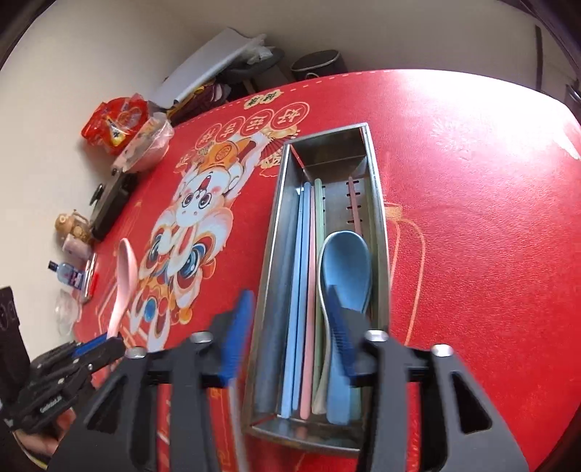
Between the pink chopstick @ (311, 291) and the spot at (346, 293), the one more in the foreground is the spot at (346, 293).
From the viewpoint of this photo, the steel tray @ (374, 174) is 0.167 metres away.
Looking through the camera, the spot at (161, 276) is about 0.300 metres away.
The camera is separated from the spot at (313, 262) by 0.200 metres.
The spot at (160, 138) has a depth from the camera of 0.480 metres.
